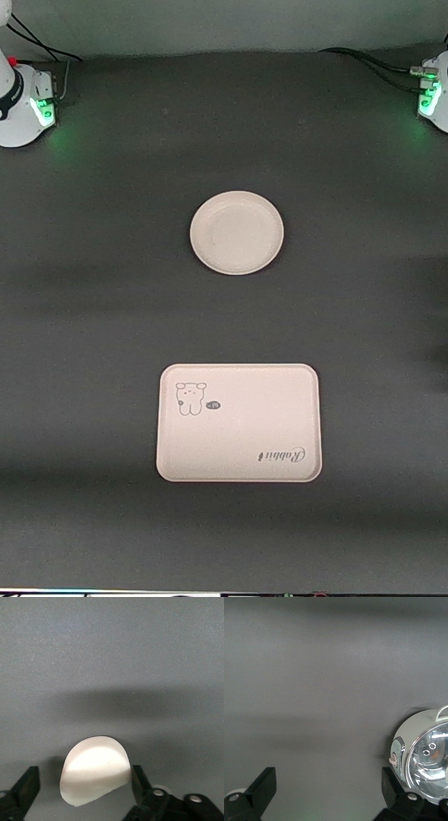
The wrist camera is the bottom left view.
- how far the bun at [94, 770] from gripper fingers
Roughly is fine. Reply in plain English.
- Straight-line range from the fingertips to the bun at [94, 770]: 3 centimetres.
